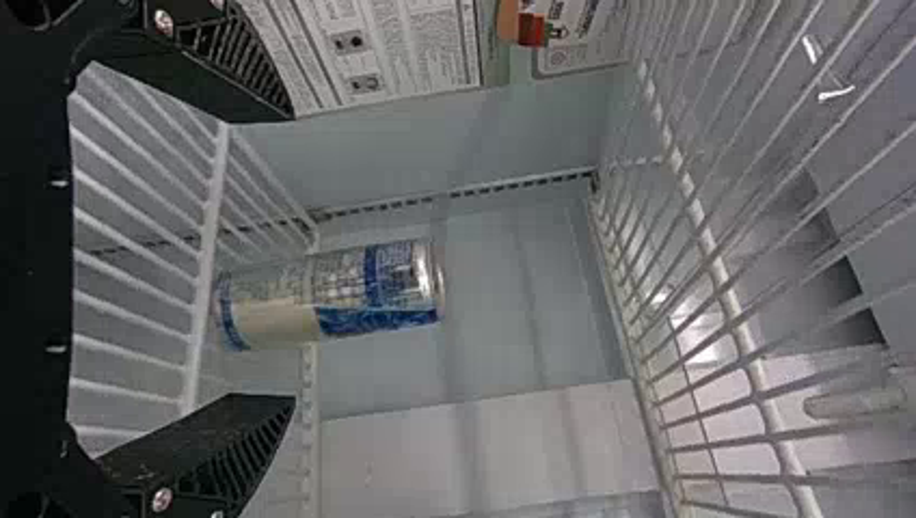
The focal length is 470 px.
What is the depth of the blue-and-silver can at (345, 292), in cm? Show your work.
Real size ≈ 13.0 cm
Edge pixels: (217, 313), (440, 277)
Apparent size = √((440 - 217)² + (313 - 277)²) = 226 px
Distance = focal length × real size / apparent size = 470 × 13.0 / 226 = 27.0 cm
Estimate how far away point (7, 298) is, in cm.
7.4
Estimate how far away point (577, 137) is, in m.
0.396
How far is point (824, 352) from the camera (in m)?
0.376
